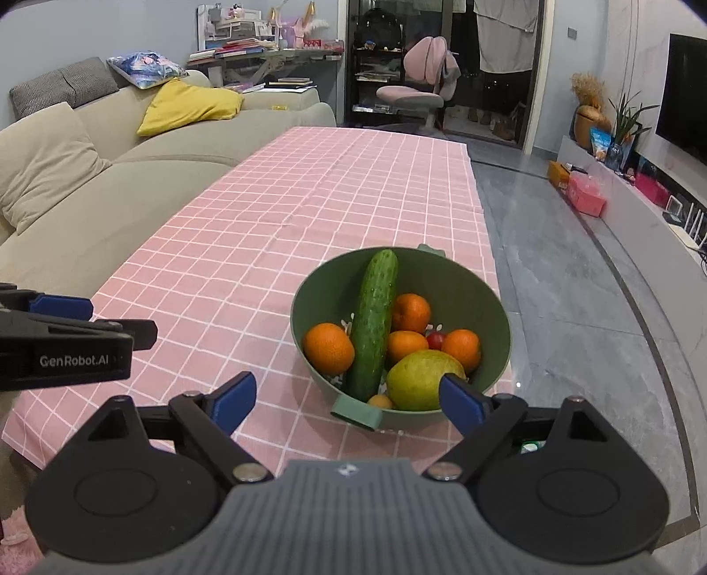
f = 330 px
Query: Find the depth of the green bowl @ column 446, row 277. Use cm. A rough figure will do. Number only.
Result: 34
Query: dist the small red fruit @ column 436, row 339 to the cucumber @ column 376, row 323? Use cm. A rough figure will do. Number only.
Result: 7
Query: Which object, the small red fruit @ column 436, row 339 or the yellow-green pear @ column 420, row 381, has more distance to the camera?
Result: small red fruit
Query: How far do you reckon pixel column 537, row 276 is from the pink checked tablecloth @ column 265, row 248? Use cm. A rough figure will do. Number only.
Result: 107
